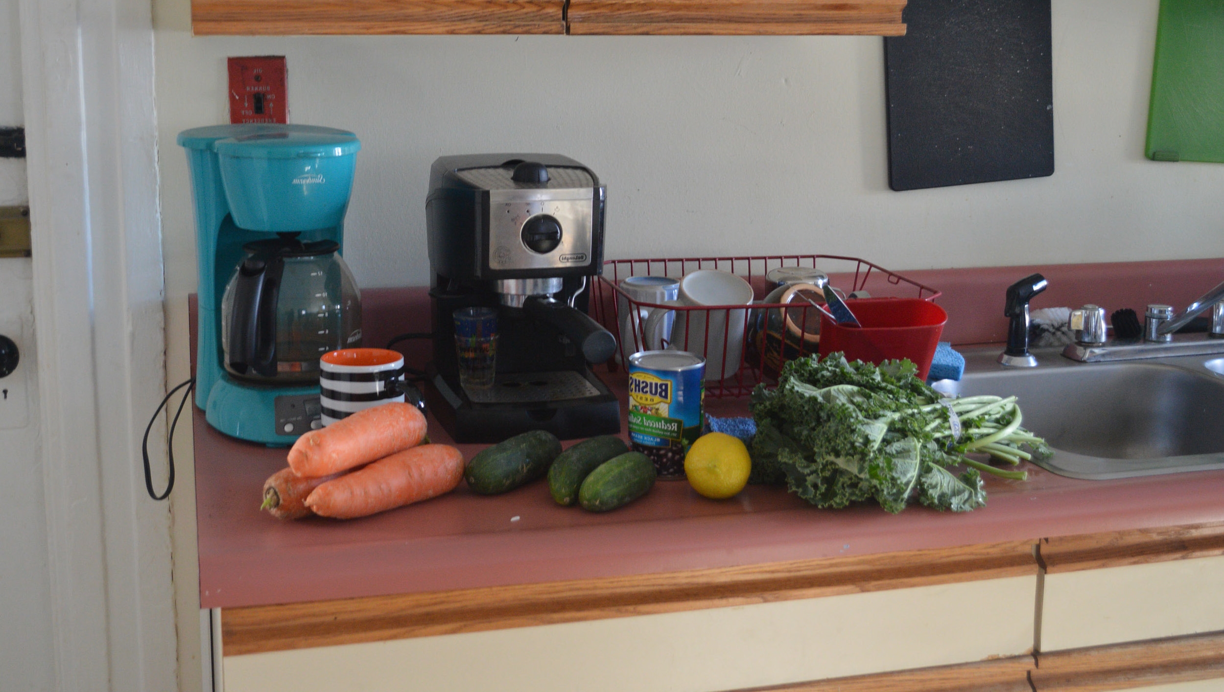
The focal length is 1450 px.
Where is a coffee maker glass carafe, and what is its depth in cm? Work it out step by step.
Location: (288, 310)
Endpoints: (244, 379), (332, 241)
Size in the image = √((332 - 244)² + (379 - 241)²) = 164 px
Real size ≈ 16.1 cm
Depth = focal length × real size / size in the image = 1450 × 16.1 / 164 = 142.3 cm
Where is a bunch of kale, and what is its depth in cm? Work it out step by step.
Location: (882, 437)
Endpoints: (757, 422), (1048, 454)
Size in the image = √((1048 - 757)² + (454 - 422)²) = 293 px
Real size ≈ 25.9 cm
Depth = focal length × real size / size in the image = 1450 × 25.9 / 293 = 128.2 cm
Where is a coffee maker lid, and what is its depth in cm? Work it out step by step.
Location: (270, 141)
Endpoints: (179, 138), (360, 143)
Size in the image = √((360 - 179)² + (143 - 138)²) = 181 px
Real size ≈ 17.4 cm
Depth = focal length × real size / size in the image = 1450 × 17.4 / 181 = 139.4 cm
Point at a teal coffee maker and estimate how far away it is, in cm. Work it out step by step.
Location: (270, 273)
Endpoints: (265, 442), (274, 126)
Size in the image = √((274 - 265)² + (442 - 126)²) = 316 px
Real size ≈ 30.7 cm
Depth = focal length × real size / size in the image = 1450 × 30.7 / 316 = 140.9 cm
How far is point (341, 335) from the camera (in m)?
1.472
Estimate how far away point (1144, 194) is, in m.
1.935
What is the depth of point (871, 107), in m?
1.799
